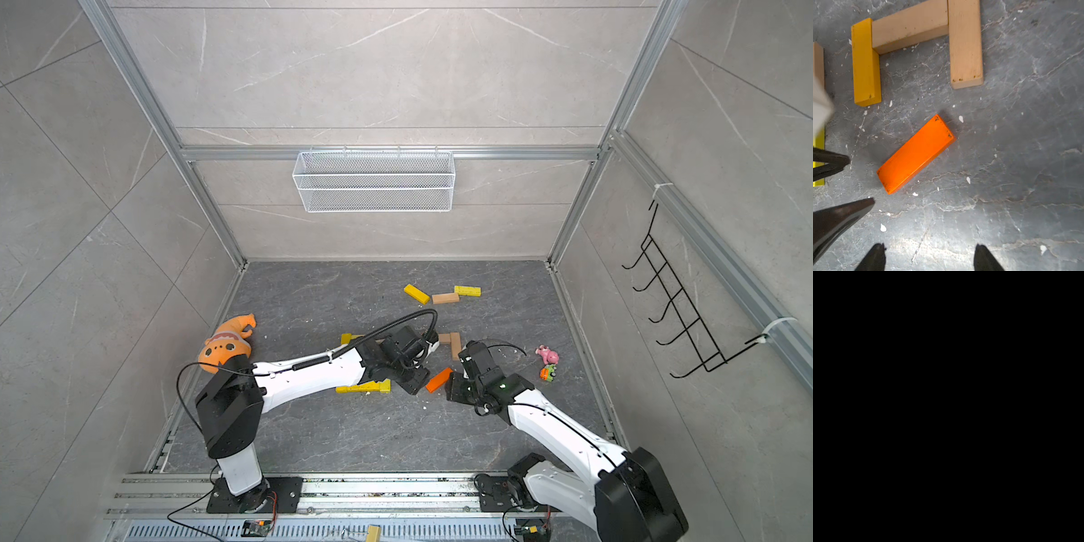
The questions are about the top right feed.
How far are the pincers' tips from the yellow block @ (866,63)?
Distance is 199 millimeters.

